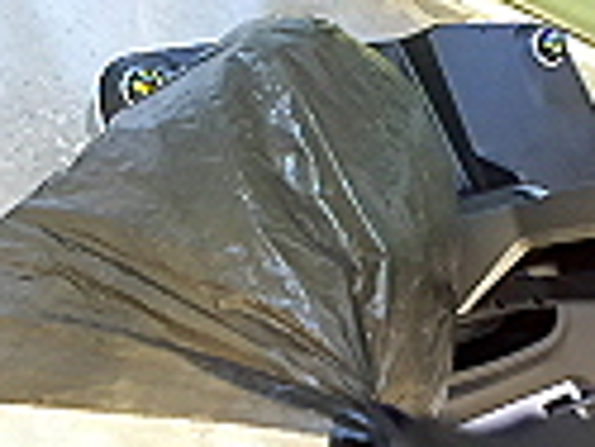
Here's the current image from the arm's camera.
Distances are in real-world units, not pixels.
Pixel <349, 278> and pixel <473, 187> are 40.4 cm apart.
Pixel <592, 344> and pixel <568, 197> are 31.1 cm apart.
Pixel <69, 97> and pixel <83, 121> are 4.6 cm apart.
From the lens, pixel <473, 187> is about 49.6 cm away.
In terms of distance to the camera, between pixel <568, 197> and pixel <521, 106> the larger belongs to pixel <521, 106>.
